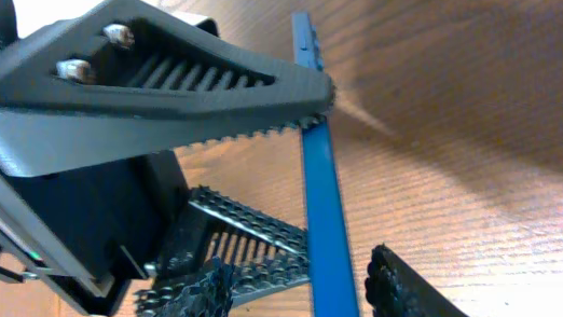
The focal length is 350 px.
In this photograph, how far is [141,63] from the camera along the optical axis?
0.341 feet

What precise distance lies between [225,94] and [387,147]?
15.7 cm

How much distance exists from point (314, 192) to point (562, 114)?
148 millimetres

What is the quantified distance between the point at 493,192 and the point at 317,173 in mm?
137

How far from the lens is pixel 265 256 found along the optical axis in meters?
0.15

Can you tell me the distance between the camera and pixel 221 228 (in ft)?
0.53

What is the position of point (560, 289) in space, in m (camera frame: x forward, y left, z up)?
(0.154, -0.125, -0.059)

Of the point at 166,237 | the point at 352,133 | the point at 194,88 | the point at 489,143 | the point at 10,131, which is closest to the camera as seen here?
the point at 10,131

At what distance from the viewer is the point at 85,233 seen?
11.0 centimetres

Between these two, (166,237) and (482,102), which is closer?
(166,237)

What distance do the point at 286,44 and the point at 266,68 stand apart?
20.8 centimetres

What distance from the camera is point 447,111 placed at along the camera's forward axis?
19.5 centimetres

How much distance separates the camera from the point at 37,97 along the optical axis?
71 mm

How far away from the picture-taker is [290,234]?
0.15 metres

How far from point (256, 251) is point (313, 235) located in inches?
3.30

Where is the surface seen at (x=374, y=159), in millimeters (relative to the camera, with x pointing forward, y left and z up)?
(225, -60, 0)

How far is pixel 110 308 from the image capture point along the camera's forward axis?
142 millimetres

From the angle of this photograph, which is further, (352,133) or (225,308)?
(352,133)

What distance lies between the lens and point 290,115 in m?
0.09

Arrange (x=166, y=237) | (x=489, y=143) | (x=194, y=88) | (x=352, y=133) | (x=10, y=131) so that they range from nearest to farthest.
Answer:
1. (x=10, y=131)
2. (x=194, y=88)
3. (x=166, y=237)
4. (x=489, y=143)
5. (x=352, y=133)

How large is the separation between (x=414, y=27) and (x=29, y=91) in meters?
0.20

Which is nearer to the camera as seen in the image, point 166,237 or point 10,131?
point 10,131

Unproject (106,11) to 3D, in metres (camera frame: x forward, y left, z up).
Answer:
(0.100, 0.050, 0.042)
